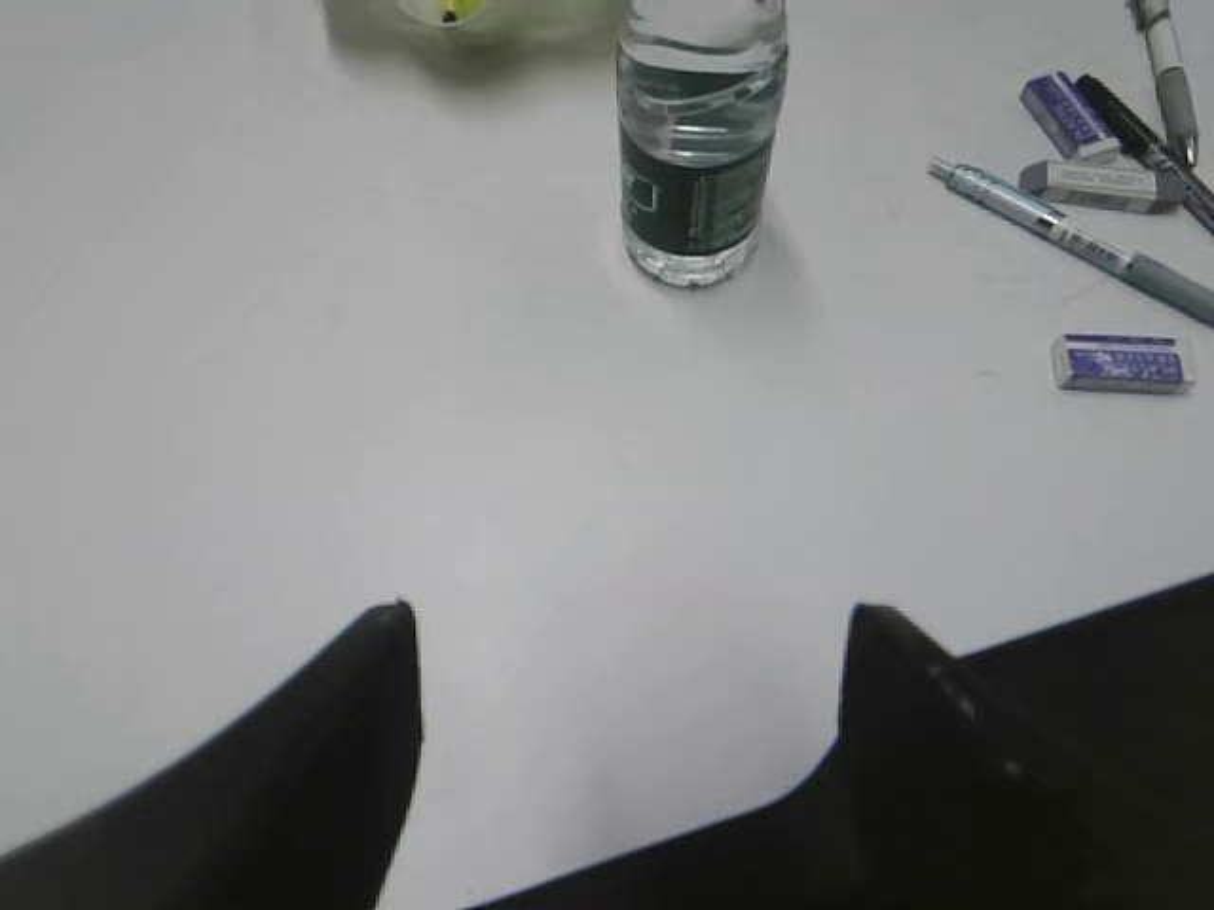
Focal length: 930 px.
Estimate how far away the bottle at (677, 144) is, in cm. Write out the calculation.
True size ≈ 5.5 cm
Edge pixels: (619, 144), (772, 144)
Apparent size = 772 - 619 = 153 px
Depth = focal length × true size / apparent size = 930 × 5.5 / 153 = 33.4 cm
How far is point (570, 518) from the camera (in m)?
0.355
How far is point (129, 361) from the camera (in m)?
0.393
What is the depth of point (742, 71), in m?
0.298
